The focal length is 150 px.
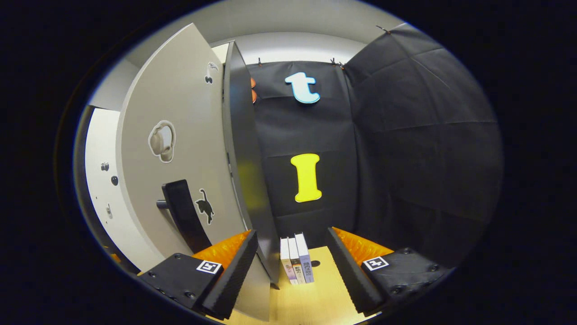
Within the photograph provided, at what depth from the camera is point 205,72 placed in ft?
0.629

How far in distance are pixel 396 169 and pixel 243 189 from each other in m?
0.655

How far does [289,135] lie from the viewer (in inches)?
31.09

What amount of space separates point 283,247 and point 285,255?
5.5 cm

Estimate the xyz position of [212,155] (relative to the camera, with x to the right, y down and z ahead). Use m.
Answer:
(-0.140, -0.023, 0.235)

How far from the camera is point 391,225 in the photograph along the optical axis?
0.558 m

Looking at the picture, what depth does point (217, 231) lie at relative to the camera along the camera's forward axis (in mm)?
191

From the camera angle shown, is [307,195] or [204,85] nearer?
[204,85]

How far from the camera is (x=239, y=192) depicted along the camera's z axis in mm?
302

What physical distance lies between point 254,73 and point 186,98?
832 millimetres

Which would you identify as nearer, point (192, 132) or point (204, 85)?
point (192, 132)

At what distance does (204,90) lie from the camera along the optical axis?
0.203m

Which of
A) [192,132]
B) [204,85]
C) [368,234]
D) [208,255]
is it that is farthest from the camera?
[368,234]

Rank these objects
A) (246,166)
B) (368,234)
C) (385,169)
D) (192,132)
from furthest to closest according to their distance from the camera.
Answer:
1. (368,234)
2. (385,169)
3. (246,166)
4. (192,132)

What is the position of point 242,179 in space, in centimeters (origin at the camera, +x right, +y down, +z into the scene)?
(-11.0, 3.5, 32.4)

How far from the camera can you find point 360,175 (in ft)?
2.729

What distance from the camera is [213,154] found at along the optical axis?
23.8cm

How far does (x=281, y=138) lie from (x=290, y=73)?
1.748 ft

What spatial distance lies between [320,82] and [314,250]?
46.72 inches

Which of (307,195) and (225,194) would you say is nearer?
(225,194)

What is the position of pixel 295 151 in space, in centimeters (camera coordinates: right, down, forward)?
(3.4, -9.1, 79.8)

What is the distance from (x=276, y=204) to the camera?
31.27 inches

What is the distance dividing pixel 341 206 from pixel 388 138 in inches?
21.74
